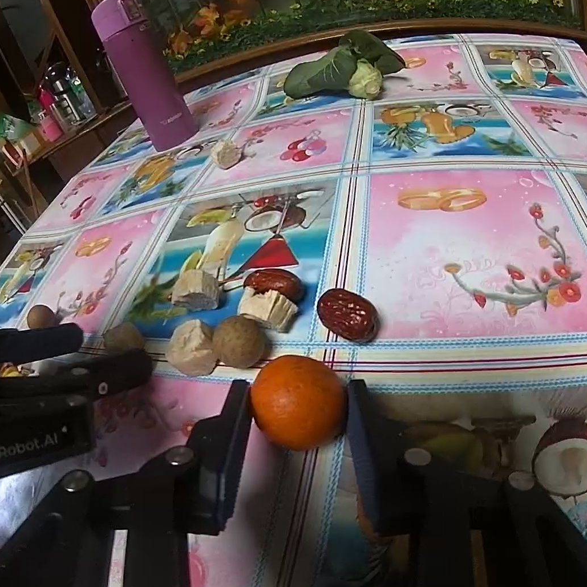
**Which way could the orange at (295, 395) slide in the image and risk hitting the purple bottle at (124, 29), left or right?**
Left.

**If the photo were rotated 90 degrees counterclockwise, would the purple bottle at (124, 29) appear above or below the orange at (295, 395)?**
Below.

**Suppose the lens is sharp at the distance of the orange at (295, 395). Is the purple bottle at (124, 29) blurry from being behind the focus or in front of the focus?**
Behind the focus.

